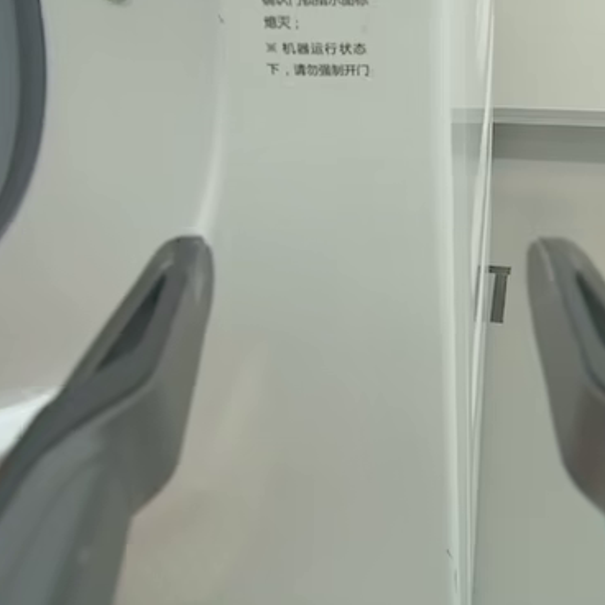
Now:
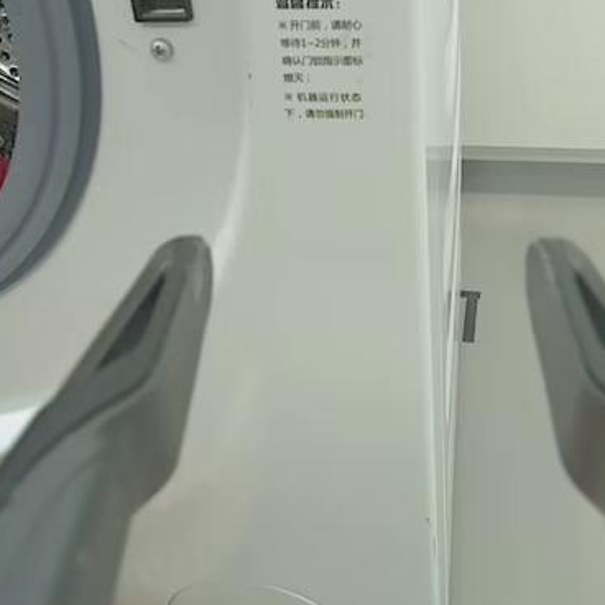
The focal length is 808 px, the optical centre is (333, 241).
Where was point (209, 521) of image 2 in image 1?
[197, 540]
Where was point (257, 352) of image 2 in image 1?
[244, 359]
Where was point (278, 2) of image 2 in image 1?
out of view
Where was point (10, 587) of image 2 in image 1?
on the gripper
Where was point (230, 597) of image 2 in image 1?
out of view
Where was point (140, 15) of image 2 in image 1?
out of view
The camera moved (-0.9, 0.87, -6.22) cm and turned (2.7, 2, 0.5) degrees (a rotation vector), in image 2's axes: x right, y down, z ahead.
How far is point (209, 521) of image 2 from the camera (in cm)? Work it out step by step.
In image 1: (197, 540)
Lens distortion: small
Corrected for the turn = (197, 540) rotated by (-2.7, -2, -0.5) degrees = (168, 588)
Shift in y = 588 − 521 = 67 px
Pixels from centre = 588 − 241 = 347 px
Depth = (focal length × move down − pixels from centre × move ahead) / shift = (808 × 0.87 − 347 × (-6.22)) / 67 = (702.96 − (-2158.34)) / 67 = 2861.3 / 67 = 42.7 cm
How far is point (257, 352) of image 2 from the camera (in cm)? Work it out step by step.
In image 1: (244, 359)
Lens distortion: small
Corrected for the turn = (244, 359) rotated by (-2.7, -2, -0.5) degrees = (216, 400)
Shift in y = 400 − 352 = 48 px
Pixels from centre = 400 − 241 = 159 px
Depth = (focal length × move down − pixels from centre × move ahead) / shift = (808 × 0.87 − 159 × (-6.22)) / 48 = (702.96 − (-988.98)) / 48 = 1691.94 / 48 = 35.2 cm
